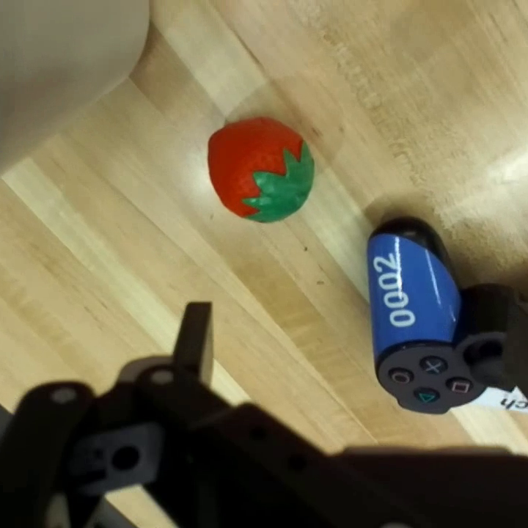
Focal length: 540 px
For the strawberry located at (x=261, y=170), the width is 4.3 cm.
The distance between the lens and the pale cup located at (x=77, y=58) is 17.4 cm.
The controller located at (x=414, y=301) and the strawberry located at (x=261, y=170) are 8.6 cm apart.
